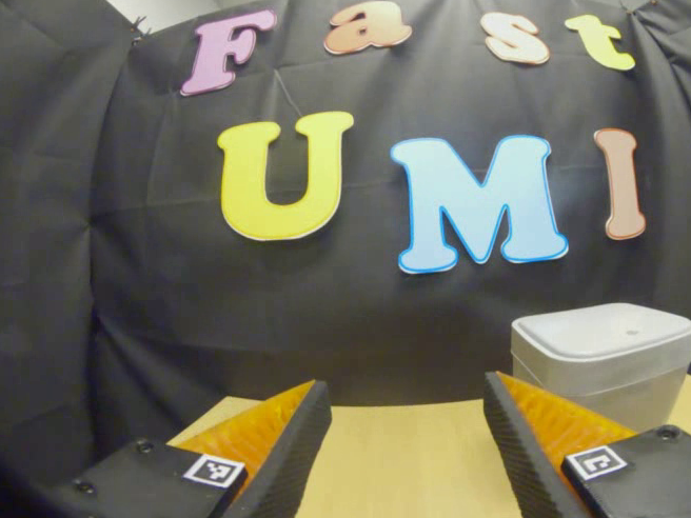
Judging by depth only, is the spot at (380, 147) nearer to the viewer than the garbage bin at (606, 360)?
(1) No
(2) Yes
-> (1) No
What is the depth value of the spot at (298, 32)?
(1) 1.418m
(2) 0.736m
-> (2) 0.736m
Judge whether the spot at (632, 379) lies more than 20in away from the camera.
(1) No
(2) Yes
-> (1) No
